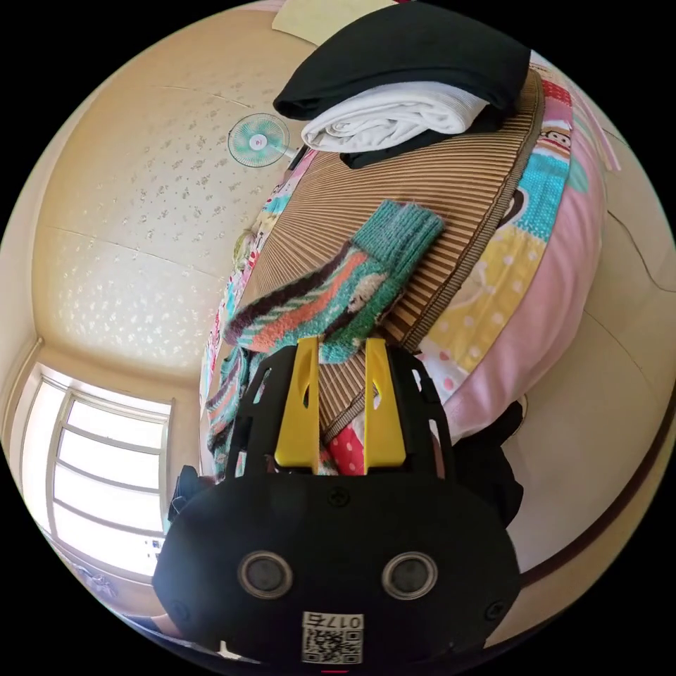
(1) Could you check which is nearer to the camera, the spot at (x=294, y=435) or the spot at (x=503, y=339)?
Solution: the spot at (x=294, y=435)
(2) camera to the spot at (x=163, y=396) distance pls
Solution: 159.2 cm
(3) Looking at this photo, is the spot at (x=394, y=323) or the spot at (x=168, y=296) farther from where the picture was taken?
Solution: the spot at (x=168, y=296)
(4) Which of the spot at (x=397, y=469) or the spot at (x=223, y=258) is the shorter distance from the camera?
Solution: the spot at (x=397, y=469)
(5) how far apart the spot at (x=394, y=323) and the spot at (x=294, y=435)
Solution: 14.6 cm
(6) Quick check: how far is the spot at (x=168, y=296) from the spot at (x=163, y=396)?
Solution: 110.1 cm
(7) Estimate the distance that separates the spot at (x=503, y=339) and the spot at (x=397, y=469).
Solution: 12.6 cm
